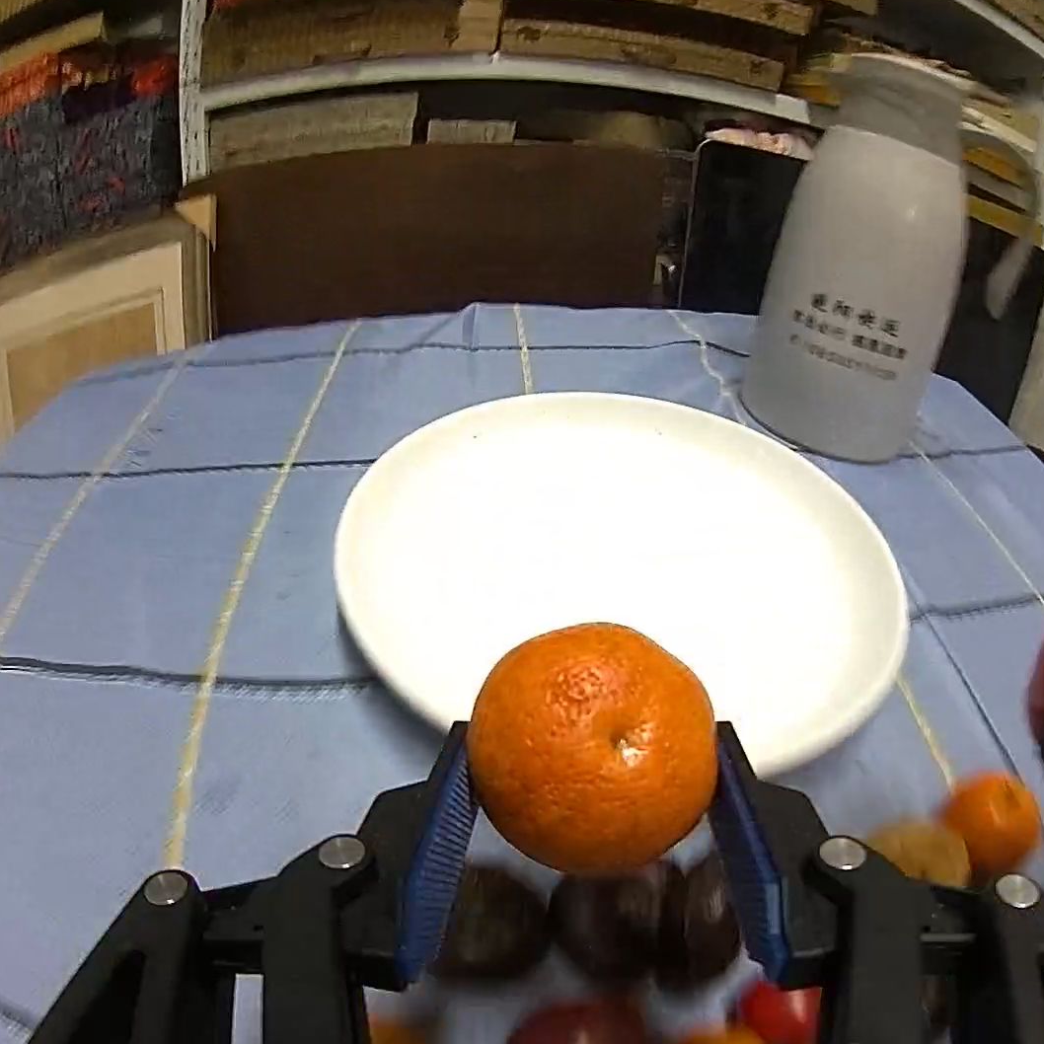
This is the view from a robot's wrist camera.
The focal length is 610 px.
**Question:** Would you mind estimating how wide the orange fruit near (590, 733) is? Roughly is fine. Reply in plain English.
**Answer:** The orange fruit near (590, 733) is roughly 0.04 m across.

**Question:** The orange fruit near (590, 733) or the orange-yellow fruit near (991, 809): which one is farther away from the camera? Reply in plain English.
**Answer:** Out of the orange fruit near (590, 733) and the orange-yellow fruit near (991, 809), the one further from the camera is the orange-yellow fruit.

